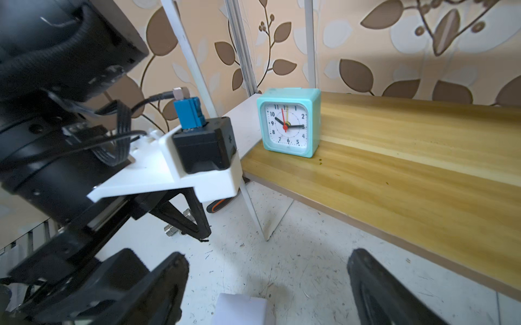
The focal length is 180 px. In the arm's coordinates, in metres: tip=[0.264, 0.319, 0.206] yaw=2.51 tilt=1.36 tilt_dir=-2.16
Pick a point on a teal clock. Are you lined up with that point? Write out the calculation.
Teal clock: at (288, 107)
Where the gripper would land if lowered vertically: (278, 290)
Error right in the picture ≈ 0.027 m
Error up in the picture ≈ 0.126 m
Picture right, in the arm's axes = (cos(yaw), sin(yaw)) = (cos(2.51), sin(2.51)) = (-0.807, 0.590)
Picture up, in the arm's axes = (-sin(yaw), cos(yaw)) = (-0.590, -0.807)
Move = error right × picture right + error up × picture up = 0.027 × (-0.807, 0.590) + 0.126 × (-0.590, -0.807) = (-0.096, -0.086) m
New position = tip + move = (0.264, 0.319) + (-0.096, -0.086) = (0.168, 0.233) m
Distance to move = √((-0.096)² + (-0.086)²) = 0.129 m
Lined up (within 0.02 m)? 0.129 ≥ 0.02, so no
